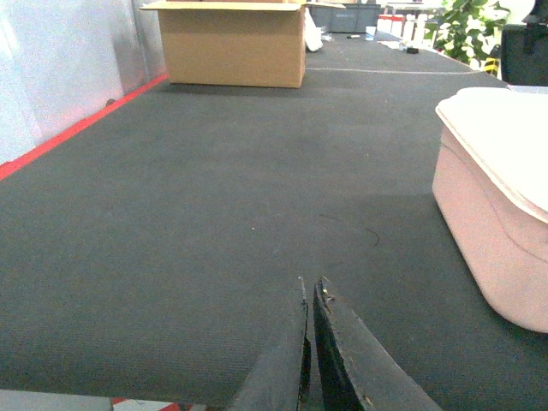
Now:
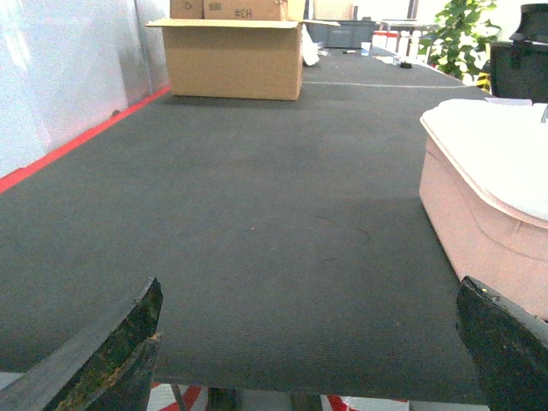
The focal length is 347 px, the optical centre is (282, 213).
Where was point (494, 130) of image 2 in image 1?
[521, 122]
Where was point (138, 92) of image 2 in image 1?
[134, 80]
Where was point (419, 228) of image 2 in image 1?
[433, 227]
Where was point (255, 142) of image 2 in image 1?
[256, 133]
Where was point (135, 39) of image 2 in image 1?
[130, 24]
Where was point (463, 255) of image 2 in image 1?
[485, 262]
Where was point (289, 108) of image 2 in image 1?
[292, 96]
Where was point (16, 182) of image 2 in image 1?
[2, 178]
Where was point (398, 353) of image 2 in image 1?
[414, 372]
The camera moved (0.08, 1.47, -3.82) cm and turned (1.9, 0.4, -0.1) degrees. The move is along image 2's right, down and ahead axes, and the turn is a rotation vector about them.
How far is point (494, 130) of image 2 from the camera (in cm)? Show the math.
In image 1: (521, 122)
Lens distortion: small
Without the rotation = (521, 122) rotated by (-1.9, -0.4, 0.1) degrees = (516, 135)
Parallax in x = 516 - 494 = 22 px
Pixels from centre = 516 - 282 = 234 px
Depth = (focal length * move right - pixels from centre * move ahead) / parallax = (347 * 0.08 - 234 * (-3.82)) / 22 = (27.76 - (-893.88)) / 22 = 921.64 / 22 = 41.9 cm
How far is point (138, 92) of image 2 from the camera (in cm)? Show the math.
In image 1: (134, 80)
Lens distortion: small
Without the rotation = (134, 80) rotated by (-1.9, -0.4, 0.1) degrees = (133, 92)
Parallax in x = 133 - 138 = -5 px, too small to triangulate
Depth by eye ~ 120.3 cm
